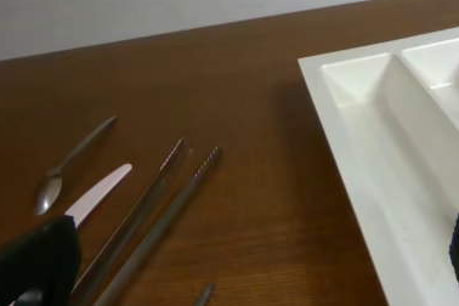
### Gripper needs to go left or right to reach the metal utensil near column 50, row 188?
Left.

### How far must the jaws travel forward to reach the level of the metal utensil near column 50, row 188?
21.2 cm.

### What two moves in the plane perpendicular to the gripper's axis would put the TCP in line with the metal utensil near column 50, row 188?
Left 19.9 cm and down 16.2 cm.

